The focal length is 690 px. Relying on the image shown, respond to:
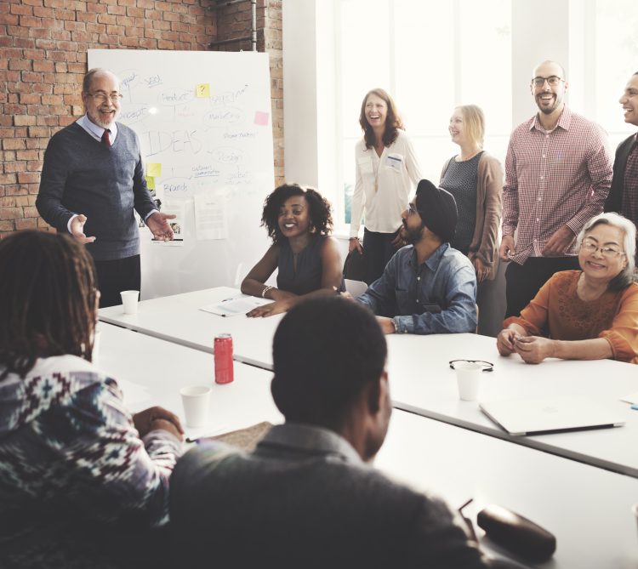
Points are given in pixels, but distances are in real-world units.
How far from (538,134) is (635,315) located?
72.0 inches

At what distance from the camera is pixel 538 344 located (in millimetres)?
2373

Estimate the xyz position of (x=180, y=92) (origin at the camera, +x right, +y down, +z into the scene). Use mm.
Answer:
(-1022, -1422, 5133)

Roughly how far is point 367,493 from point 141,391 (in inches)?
61.1

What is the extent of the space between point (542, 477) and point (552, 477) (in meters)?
0.02

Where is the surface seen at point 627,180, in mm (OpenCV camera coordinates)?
(1535, -517, 3455)

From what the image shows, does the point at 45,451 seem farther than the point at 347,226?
No

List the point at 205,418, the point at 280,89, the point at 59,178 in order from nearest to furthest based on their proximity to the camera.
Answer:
the point at 205,418, the point at 59,178, the point at 280,89

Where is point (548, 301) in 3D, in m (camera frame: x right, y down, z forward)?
(0.93, 0.07, 2.81)

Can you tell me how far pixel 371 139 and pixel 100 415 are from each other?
12.9 feet

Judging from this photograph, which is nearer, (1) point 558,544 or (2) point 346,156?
(1) point 558,544

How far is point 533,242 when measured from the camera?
402 cm

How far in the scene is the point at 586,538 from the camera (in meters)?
1.30

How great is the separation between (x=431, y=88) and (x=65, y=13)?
2754 mm

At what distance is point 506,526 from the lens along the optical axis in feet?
4.20

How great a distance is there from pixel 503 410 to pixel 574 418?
18cm

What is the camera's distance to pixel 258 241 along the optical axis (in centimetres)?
560

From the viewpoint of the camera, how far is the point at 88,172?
388 cm

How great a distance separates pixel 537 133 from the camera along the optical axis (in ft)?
13.3

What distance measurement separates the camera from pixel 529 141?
4.07 metres

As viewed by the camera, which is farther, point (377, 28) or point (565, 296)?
point (377, 28)

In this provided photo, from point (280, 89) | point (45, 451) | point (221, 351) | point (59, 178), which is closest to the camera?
point (45, 451)

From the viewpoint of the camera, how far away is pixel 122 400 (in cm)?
124
